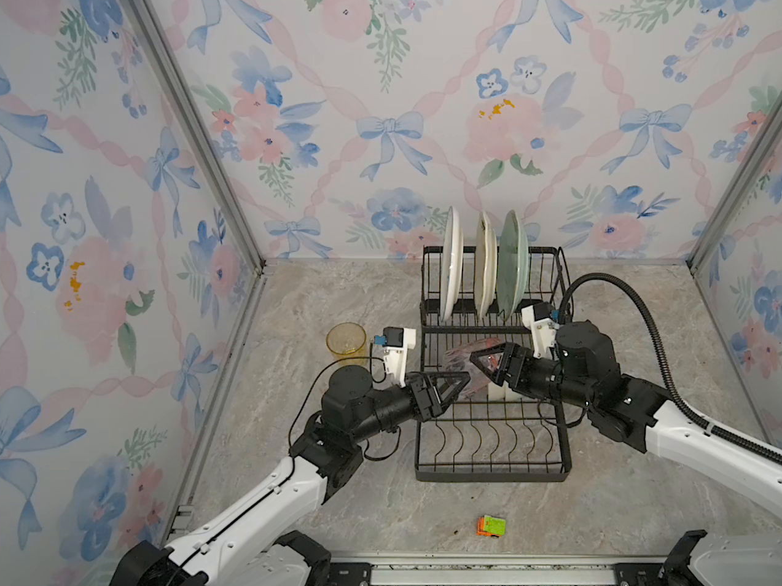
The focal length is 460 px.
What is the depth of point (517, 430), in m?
0.93
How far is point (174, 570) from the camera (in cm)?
43.4
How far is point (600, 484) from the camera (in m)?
0.87
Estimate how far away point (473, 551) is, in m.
0.79
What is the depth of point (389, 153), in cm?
102.6
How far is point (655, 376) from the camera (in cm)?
101.4
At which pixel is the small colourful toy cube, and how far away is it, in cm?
(486, 525), 79.1 cm
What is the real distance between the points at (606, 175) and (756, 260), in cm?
38.7
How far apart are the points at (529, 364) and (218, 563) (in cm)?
45.0
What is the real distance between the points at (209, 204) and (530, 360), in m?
0.83
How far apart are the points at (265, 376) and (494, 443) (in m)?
0.52
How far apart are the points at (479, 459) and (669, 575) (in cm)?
35.8
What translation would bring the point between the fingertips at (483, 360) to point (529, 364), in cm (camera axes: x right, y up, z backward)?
6.4, 0.4, 8.2
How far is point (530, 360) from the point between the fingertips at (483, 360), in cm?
10.4
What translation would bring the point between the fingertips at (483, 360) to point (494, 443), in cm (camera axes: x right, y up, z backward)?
3.3, -17.8, -13.9
